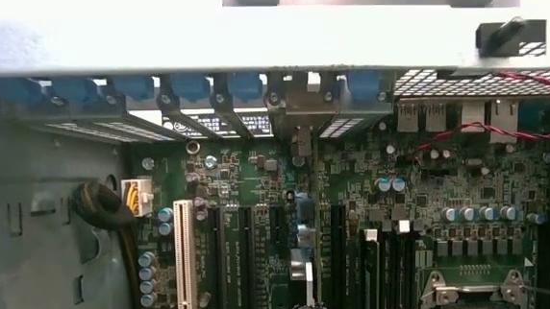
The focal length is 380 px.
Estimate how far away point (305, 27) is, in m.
0.10
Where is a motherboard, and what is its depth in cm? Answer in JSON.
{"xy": [393, 226], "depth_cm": 24.6}
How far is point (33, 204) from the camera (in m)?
0.16
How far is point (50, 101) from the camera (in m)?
0.14
